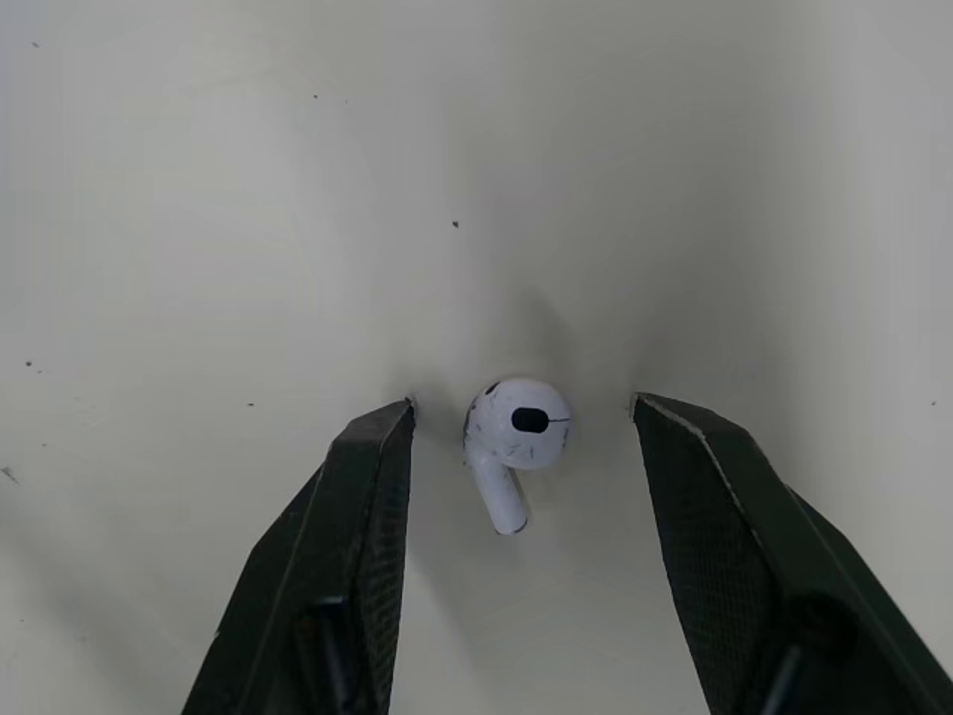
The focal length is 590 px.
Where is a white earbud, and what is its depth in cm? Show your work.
Position in the image: (514, 435)
Endpoints: (482, 498), (538, 381)
Size in pixels = √((538 − 482)² + (498 − 381)²) = 130 px
True size ≈ 2.3 cm
Distance from the camera = focal length × true size ÷ size in pixels = 590 × 2.3 ÷ 130 = 10.4 cm
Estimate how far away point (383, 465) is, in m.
0.081
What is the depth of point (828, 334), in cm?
9.7
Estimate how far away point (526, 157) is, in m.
0.087
